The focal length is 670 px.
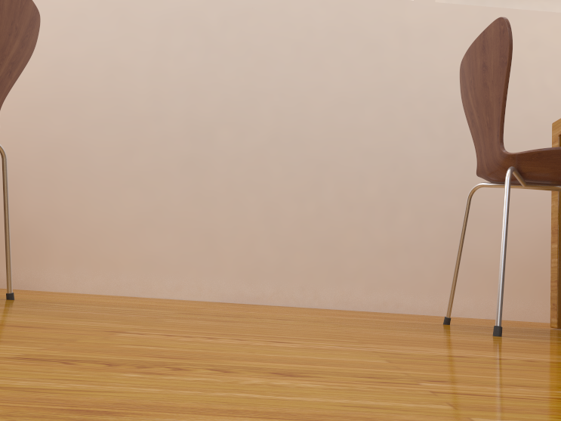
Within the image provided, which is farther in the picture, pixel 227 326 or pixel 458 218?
pixel 458 218

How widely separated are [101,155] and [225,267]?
616mm

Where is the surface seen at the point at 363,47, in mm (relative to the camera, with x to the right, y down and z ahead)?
(320, -629, 2549)

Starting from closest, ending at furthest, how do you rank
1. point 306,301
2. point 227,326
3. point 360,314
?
point 227,326 → point 360,314 → point 306,301

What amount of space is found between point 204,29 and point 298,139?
22.0 inches

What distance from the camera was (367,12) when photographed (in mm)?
2563

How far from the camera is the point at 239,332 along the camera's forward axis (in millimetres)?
1002

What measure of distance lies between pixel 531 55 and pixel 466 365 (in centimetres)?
214

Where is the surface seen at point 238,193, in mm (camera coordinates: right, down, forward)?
(-155, -65, 2484)

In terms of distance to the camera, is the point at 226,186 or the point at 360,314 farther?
the point at 226,186

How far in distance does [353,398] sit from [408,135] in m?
2.15

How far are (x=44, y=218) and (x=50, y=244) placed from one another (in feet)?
0.32

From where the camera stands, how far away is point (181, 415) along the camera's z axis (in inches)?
14.2

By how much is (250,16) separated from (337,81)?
419mm

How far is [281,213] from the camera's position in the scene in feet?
8.13

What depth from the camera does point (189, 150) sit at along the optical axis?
2.50 meters

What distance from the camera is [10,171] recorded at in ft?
8.18

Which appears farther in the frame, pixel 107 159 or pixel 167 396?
pixel 107 159

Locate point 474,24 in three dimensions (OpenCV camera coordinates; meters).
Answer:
(0.76, -0.73, 2.56)

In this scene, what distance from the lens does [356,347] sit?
33.8 inches

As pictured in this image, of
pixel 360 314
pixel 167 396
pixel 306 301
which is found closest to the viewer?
pixel 167 396

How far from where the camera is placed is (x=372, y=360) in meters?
0.71

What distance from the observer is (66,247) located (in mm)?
2461
